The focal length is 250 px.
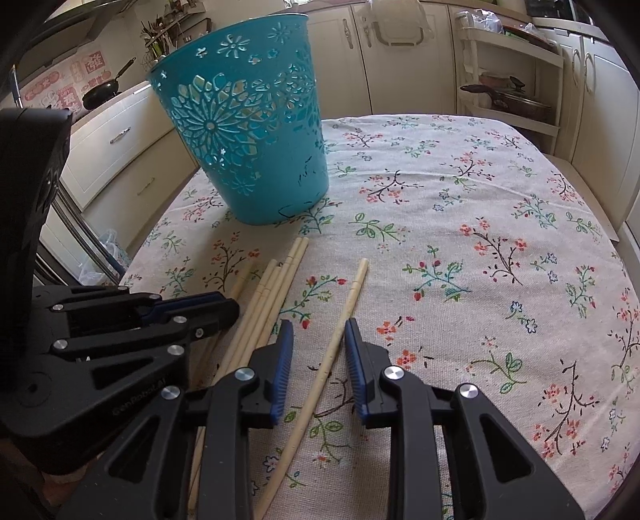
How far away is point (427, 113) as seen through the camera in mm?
794

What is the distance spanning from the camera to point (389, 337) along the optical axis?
0.120 metres

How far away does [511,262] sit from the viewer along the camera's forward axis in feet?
0.416

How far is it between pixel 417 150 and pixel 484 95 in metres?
0.649

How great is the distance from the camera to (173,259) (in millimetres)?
205

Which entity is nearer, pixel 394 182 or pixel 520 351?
pixel 520 351

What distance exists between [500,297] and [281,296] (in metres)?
0.134

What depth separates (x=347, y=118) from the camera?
320 millimetres

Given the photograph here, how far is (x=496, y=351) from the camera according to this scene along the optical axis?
0.097m

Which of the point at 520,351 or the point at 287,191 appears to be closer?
the point at 520,351

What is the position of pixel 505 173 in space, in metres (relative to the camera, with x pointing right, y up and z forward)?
(0.185, 0.094, 0.181)

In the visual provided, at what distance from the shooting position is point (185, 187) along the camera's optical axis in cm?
29.6

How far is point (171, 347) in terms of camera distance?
3.15 inches

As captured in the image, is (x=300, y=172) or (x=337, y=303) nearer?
(x=337, y=303)

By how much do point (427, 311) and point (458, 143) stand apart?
22.4 centimetres

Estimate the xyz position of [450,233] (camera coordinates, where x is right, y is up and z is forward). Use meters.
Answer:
(0.091, 0.024, 0.153)

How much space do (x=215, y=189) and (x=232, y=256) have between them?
13.3 cm
